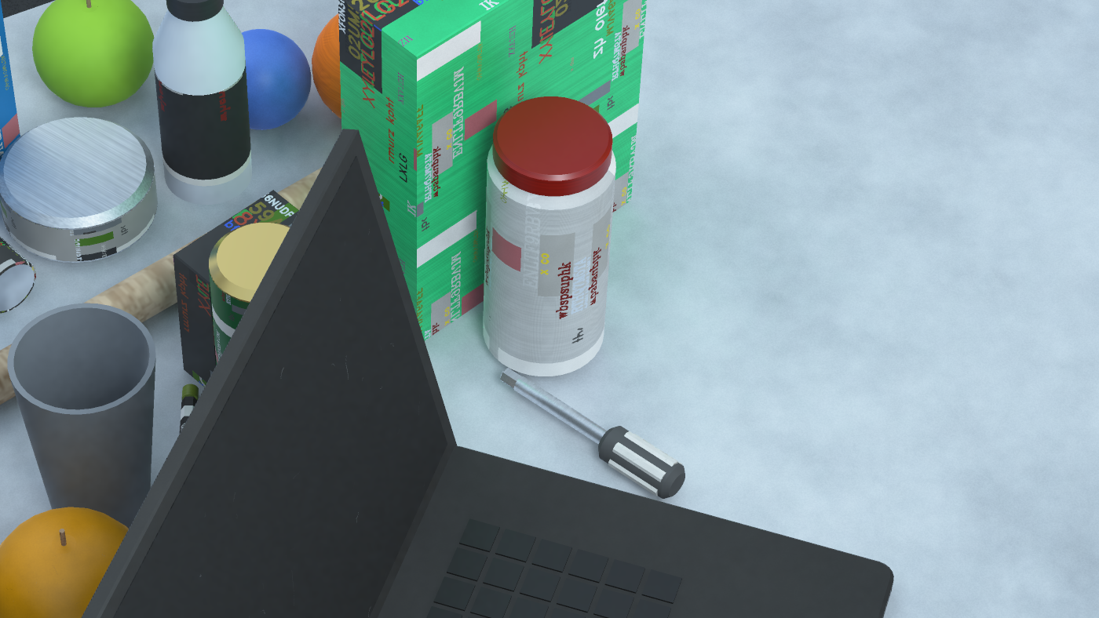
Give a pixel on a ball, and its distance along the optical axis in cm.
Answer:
(274, 78), 160.2 cm

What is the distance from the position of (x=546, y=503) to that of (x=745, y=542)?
102 millimetres

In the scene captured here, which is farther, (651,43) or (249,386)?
(651,43)

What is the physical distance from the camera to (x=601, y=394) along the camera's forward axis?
1519mm

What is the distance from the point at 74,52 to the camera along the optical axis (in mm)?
1603

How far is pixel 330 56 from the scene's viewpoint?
5.265 ft

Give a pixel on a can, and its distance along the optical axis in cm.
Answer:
(78, 190), 155.7 cm

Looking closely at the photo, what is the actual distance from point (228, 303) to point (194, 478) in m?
0.194

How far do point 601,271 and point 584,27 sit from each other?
0.125 meters

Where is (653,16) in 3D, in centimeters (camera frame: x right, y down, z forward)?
(6.2, -17.4, 171.7)

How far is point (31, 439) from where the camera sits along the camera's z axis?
139.6 cm

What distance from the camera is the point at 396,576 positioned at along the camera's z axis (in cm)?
142.1

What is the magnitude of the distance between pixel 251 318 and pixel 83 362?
0.200 metres

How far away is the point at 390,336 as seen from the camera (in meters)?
1.387

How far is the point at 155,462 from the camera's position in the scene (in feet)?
4.851

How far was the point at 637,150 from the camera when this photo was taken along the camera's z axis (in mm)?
1641

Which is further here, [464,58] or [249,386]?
[464,58]

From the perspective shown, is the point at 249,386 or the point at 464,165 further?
the point at 464,165

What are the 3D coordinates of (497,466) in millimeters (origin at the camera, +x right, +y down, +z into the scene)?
(-27, 80, 1469)
